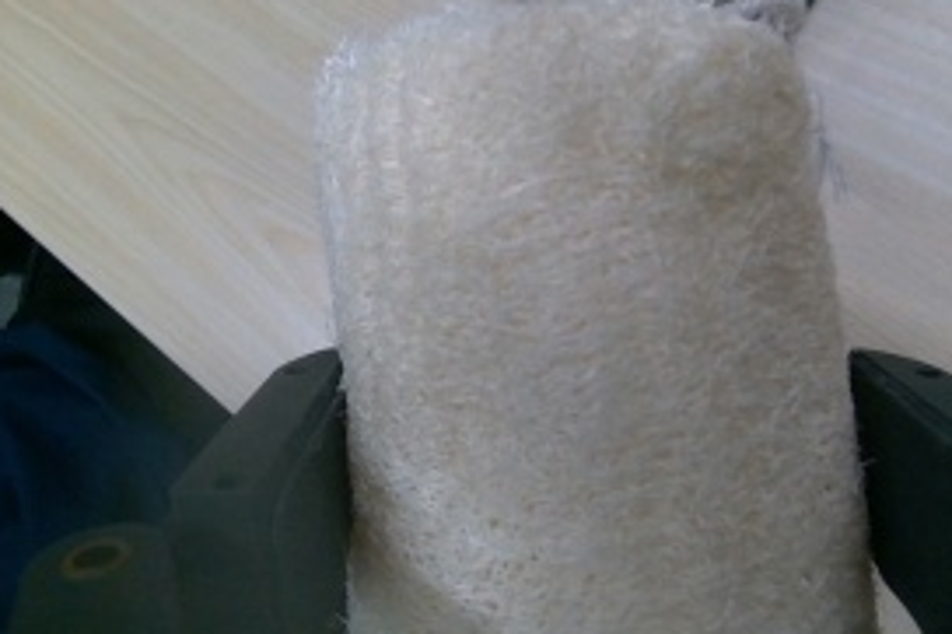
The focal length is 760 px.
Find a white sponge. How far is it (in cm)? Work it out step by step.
Pixel: (610, 565)
Endpoints: (347, 392), (846, 357)
Span in the image = sqrt((846 - 347)**2 + (392 - 357)**2) = 500 px
Real span ~ 5.4 cm
Distance from the camera = focal length * real span / span in the image = 760 * 5.4 / 500 = 8.2 cm
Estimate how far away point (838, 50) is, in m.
0.190
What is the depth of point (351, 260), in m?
0.080
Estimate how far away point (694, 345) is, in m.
0.076
